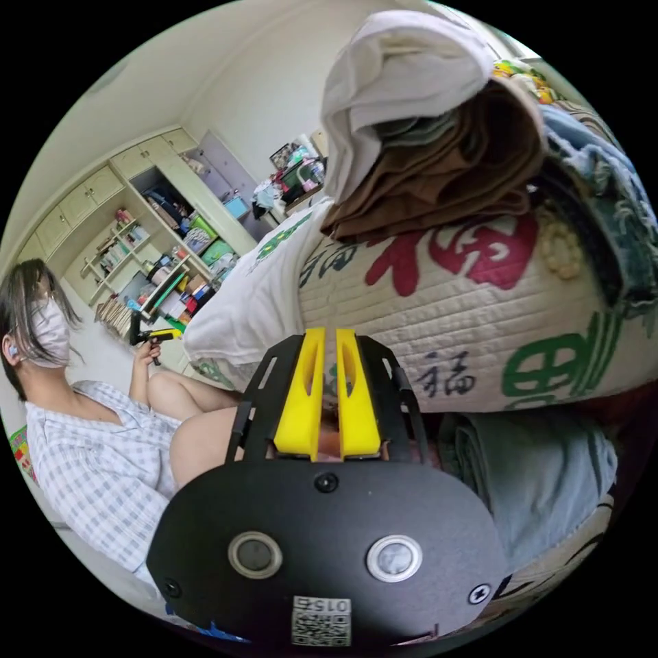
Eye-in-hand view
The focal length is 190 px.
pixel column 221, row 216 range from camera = 221.5 cm
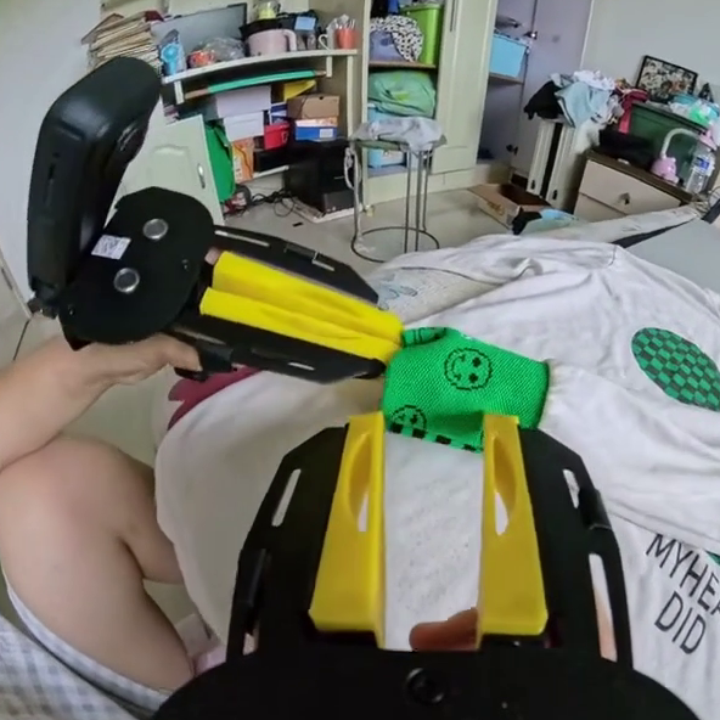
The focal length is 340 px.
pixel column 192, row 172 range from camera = 150.4 cm
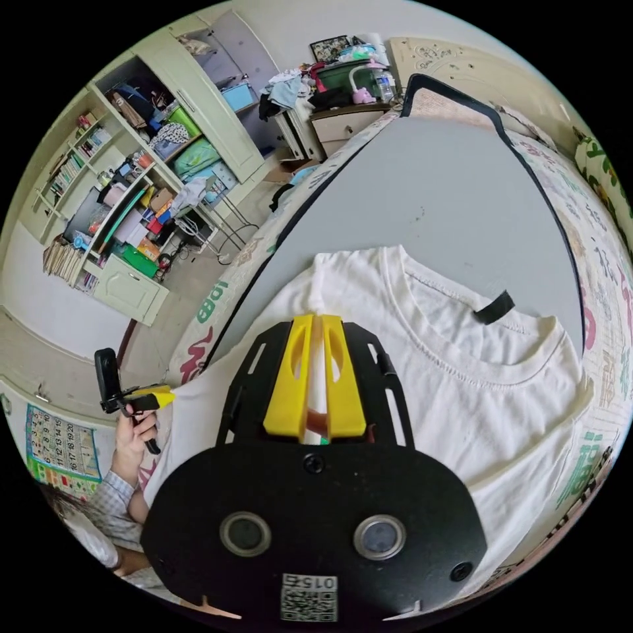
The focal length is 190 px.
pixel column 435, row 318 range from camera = 16.6 cm
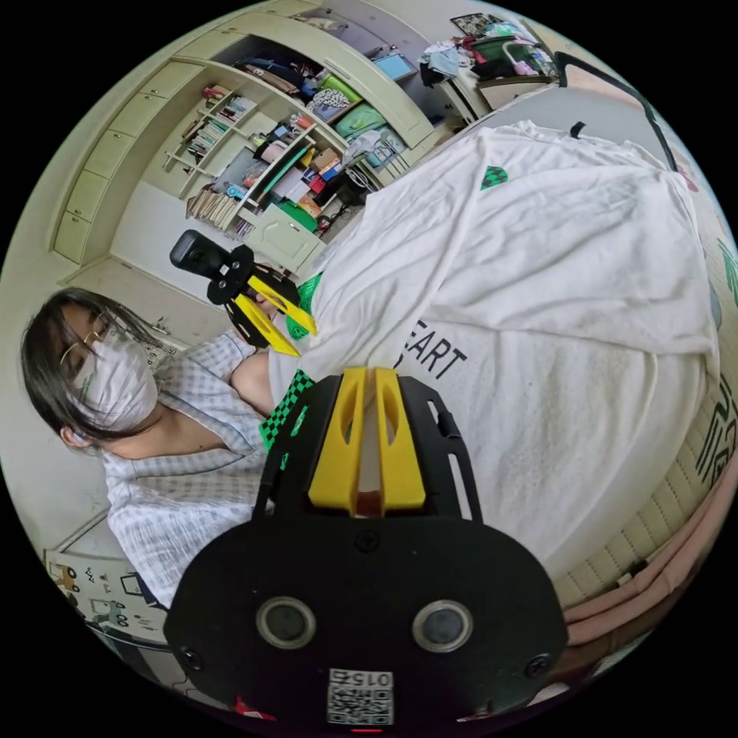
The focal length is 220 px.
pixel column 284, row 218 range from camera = 156.4 cm
